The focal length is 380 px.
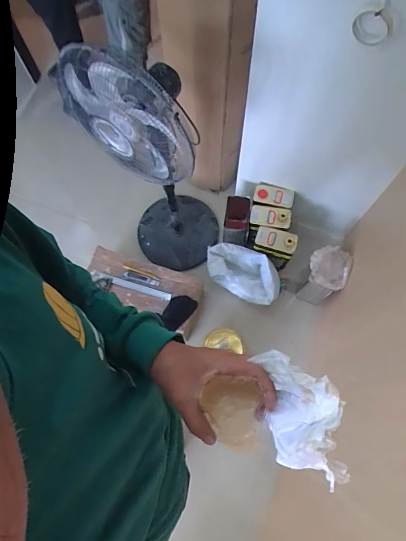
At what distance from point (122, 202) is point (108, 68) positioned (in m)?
1.16

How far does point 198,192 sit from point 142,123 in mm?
1001

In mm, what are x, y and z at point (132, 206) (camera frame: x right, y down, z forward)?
(-369, -332, 2001)

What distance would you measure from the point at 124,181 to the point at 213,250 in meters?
0.64

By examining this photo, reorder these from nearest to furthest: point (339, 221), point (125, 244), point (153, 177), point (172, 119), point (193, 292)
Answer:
point (172, 119), point (153, 177), point (193, 292), point (339, 221), point (125, 244)

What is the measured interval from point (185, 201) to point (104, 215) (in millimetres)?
447

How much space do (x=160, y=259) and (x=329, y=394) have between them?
1640mm

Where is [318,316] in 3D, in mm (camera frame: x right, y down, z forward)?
(508, 202, 1690)

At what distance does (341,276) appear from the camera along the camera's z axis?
149.4 cm

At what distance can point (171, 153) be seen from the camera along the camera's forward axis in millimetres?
1037

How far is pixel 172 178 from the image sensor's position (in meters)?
1.15

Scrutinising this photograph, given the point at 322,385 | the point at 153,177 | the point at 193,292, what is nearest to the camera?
the point at 322,385

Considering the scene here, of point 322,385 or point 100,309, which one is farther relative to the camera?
point 100,309

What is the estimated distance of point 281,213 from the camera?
1.63 m

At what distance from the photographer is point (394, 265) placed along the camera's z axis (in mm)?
1397

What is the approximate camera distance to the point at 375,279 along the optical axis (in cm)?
147.6

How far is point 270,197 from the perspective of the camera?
5.668ft

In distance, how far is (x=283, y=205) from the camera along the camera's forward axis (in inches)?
68.84

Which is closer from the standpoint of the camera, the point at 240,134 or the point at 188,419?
the point at 188,419

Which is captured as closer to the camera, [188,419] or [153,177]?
[188,419]

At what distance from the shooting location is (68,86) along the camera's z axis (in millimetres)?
1057

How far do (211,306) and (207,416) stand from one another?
1.56 meters

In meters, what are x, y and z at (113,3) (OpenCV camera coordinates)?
(-0.394, -1.172, 1.688)
